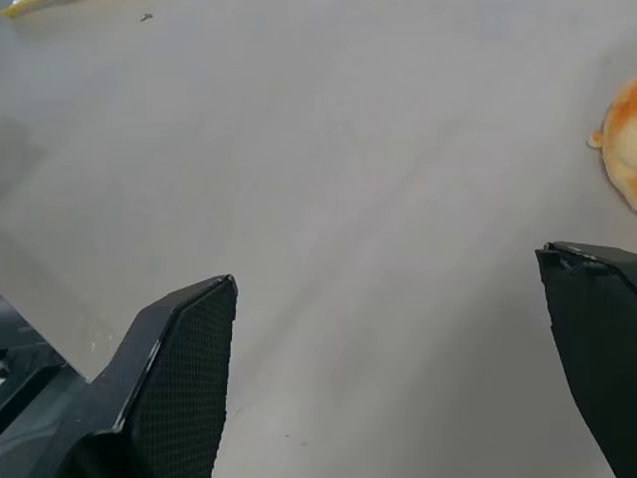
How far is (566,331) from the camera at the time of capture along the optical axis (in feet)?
0.291

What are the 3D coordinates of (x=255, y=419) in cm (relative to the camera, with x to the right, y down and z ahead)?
(-2.2, 6.4, 17.8)

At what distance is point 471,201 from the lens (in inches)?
8.03

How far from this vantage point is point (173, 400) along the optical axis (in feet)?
0.232

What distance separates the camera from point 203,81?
0.939ft

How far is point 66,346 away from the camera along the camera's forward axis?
0.218 meters

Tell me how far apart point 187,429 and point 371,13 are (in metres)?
0.265

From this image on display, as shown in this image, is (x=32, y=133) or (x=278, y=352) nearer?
(x=278, y=352)

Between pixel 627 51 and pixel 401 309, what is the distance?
164 mm

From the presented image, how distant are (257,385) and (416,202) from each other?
0.098m

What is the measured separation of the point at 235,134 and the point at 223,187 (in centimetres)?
3.3

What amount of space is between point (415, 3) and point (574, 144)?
12.9cm

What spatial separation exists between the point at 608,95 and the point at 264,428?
200mm

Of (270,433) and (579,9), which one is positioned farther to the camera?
(579,9)

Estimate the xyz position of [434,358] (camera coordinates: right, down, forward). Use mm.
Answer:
(41, 42, 173)

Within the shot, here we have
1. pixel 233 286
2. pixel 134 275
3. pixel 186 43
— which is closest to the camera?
pixel 233 286

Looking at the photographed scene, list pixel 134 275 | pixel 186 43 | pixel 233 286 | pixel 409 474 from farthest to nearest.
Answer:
1. pixel 186 43
2. pixel 134 275
3. pixel 409 474
4. pixel 233 286

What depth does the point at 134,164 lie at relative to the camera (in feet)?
0.870

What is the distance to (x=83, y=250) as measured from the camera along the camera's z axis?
0.799 feet

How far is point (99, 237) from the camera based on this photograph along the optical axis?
245 mm

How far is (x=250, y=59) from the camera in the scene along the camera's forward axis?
0.941 feet

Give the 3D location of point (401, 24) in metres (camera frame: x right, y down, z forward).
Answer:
(0.046, -0.118, 0.271)

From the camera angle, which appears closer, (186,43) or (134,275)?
(134,275)
